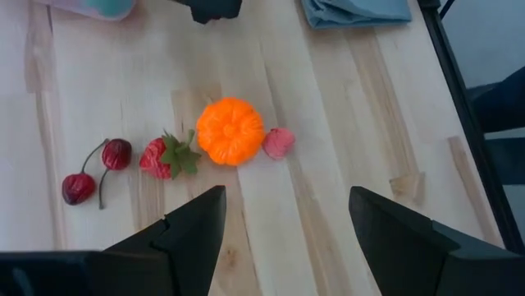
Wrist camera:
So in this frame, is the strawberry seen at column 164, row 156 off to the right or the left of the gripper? left
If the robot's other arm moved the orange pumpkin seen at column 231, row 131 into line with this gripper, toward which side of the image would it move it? right
